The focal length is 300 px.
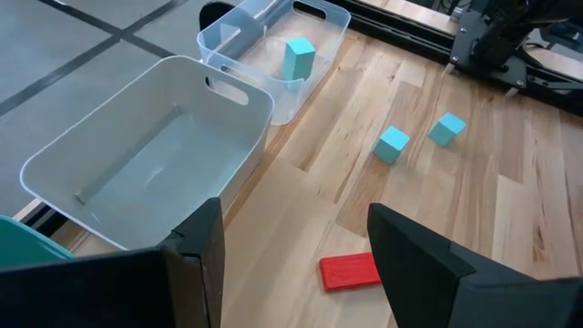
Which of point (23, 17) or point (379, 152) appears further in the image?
point (23, 17)

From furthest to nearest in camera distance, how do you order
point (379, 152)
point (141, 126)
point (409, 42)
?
point (409, 42)
point (379, 152)
point (141, 126)

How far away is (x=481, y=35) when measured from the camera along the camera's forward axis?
489 mm

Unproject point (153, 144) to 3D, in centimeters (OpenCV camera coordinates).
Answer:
(-16.3, -2.6, 34.2)

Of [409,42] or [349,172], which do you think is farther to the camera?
[409,42]

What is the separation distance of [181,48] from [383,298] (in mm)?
1871

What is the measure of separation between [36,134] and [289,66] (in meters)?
1.474

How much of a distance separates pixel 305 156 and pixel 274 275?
0.148 m

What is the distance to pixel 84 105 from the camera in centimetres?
143.9

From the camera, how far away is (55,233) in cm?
27.7

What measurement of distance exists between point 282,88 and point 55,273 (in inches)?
11.88

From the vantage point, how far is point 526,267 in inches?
12.41

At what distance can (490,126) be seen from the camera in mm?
436

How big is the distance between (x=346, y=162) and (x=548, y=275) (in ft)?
0.809

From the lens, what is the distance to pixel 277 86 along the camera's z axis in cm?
32.0

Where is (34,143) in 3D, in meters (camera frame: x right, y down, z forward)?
(-1.148, -0.103, 1.291)

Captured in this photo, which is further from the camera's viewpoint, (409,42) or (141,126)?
(409,42)

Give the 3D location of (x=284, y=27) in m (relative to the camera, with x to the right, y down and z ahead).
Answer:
(-0.016, -0.242, 0.512)

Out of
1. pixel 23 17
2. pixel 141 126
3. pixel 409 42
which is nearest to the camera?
pixel 141 126

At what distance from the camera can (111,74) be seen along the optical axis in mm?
1578

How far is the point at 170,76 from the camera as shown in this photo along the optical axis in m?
0.327

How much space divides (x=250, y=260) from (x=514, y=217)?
0.313 metres

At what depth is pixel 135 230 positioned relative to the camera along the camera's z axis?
285mm
